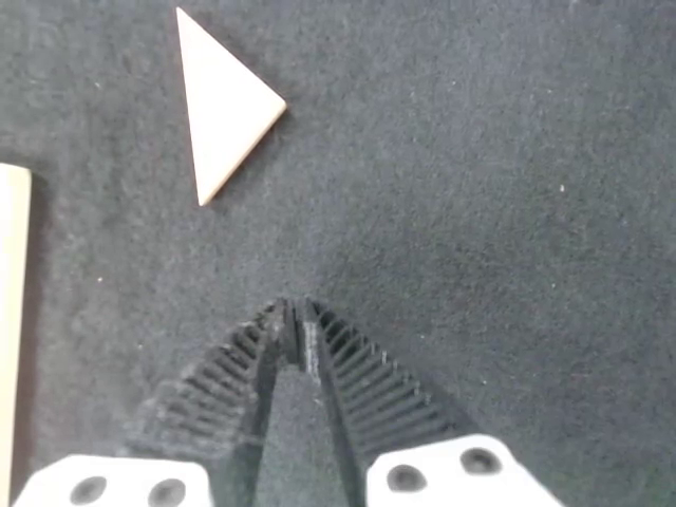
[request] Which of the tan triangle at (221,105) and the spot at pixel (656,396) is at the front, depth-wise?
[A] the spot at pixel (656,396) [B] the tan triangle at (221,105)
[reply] B
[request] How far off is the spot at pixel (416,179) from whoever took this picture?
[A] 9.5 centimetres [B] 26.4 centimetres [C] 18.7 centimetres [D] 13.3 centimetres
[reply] D
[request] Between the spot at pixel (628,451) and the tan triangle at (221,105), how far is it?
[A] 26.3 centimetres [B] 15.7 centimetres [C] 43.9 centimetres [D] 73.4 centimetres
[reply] B
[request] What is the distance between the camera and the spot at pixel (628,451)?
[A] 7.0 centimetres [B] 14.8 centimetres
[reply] B
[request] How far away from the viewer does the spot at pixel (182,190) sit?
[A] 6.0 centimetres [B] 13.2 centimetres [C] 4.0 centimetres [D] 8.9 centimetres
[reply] B
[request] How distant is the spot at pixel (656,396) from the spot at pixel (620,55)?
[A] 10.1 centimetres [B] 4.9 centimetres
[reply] A
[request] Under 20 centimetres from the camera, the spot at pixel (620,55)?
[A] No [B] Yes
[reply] B
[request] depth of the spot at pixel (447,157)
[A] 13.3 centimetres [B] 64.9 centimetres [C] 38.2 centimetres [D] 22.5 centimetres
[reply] A
